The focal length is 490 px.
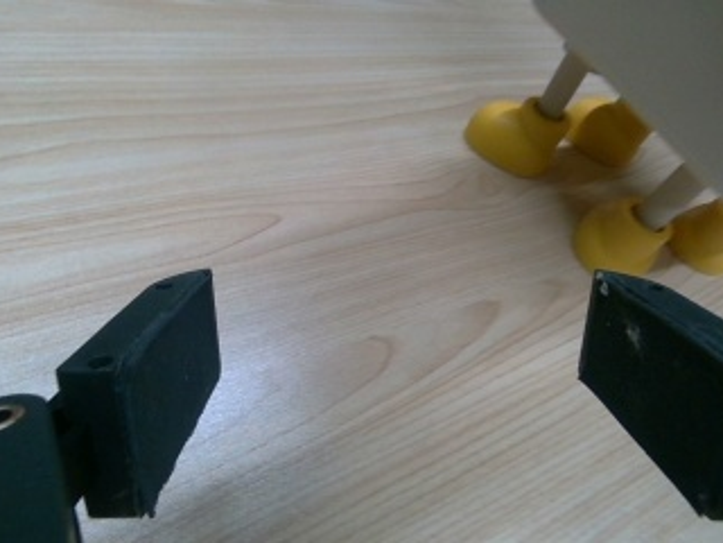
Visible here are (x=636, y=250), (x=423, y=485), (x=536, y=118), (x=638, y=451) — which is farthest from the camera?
(x=536, y=118)

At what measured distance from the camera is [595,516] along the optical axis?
6.05 inches

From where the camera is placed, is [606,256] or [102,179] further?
[606,256]

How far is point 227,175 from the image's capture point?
0.197 meters

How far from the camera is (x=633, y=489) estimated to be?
163 mm

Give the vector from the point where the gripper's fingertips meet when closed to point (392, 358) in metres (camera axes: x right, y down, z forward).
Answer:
(0.003, 0.022, 0.055)

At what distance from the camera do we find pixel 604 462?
0.166 m

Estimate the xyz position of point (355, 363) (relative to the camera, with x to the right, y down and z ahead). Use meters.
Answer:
(-0.002, 0.031, 0.164)

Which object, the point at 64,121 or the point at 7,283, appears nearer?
the point at 7,283

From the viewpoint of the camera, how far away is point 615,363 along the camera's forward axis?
0.086m

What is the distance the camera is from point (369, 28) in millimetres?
294

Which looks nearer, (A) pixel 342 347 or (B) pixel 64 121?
(A) pixel 342 347

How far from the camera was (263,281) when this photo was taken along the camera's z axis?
173 millimetres

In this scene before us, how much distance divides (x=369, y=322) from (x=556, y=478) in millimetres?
79

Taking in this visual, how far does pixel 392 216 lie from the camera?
0.682 feet

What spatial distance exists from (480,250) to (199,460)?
0.137 m

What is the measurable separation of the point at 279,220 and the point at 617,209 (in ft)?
0.472

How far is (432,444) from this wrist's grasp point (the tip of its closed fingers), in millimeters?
63

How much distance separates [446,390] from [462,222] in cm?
8.1

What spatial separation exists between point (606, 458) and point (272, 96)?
0.670 feet

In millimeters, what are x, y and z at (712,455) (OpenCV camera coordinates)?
(47, 25, 67)

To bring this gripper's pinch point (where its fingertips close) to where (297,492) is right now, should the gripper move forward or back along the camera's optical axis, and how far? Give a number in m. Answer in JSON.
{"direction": "forward", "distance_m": 0.022}

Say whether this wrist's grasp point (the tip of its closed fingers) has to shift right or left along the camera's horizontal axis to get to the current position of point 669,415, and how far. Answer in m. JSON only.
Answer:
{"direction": "right", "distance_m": 0.039}

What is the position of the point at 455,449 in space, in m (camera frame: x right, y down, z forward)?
(0.030, 0.056, 0.155)

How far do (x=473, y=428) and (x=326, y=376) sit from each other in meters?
0.051

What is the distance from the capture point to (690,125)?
0.149 m

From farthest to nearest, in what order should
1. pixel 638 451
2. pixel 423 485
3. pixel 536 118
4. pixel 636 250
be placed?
1. pixel 536 118
2. pixel 636 250
3. pixel 638 451
4. pixel 423 485
